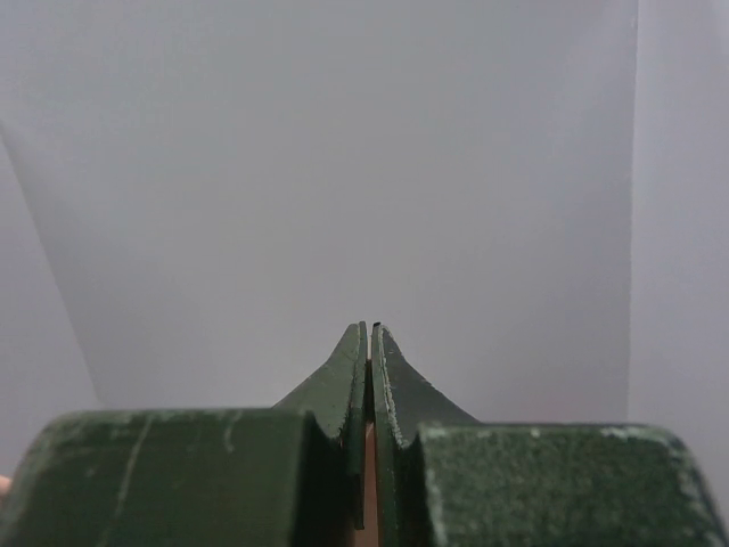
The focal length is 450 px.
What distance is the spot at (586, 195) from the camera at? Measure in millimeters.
752 mm
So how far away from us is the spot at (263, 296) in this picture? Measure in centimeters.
92.3 cm
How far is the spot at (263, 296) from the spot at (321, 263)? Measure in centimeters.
14.9 cm
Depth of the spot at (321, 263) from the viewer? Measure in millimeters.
876 mm
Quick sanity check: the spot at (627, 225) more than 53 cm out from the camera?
yes
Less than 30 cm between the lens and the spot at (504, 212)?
no
